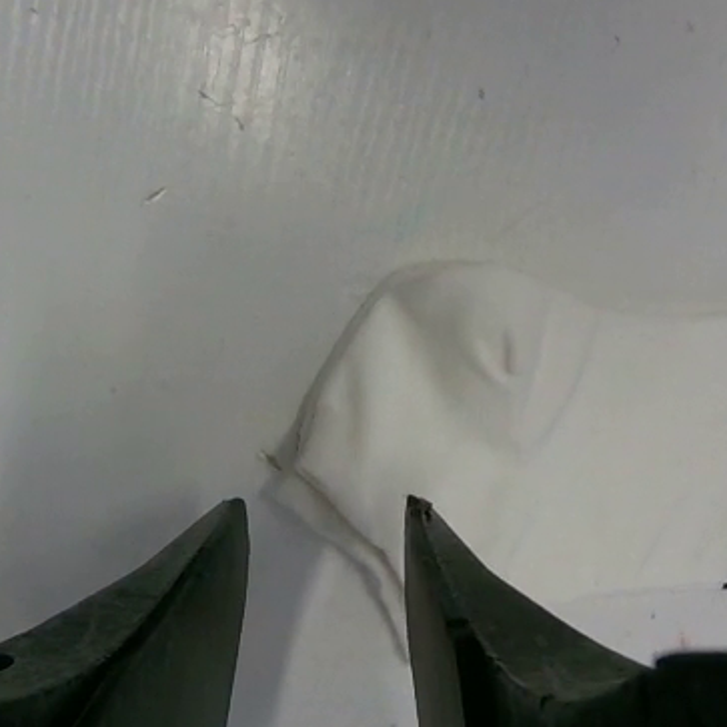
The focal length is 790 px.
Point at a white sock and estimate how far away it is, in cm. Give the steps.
Pixel: (603, 451)
Opposite edges: (605, 590), (641, 316)
Size in pixels = sqrt((641 - 605)^2 + (590 - 316)^2) = 276 px
Physical size ≈ 7.5 cm
Distance = focal length * physical size / size in pixels = 790 * 7.5 / 276 = 21.5 cm
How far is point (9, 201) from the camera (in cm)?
13.9
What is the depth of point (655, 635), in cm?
22.9
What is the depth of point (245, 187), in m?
0.153
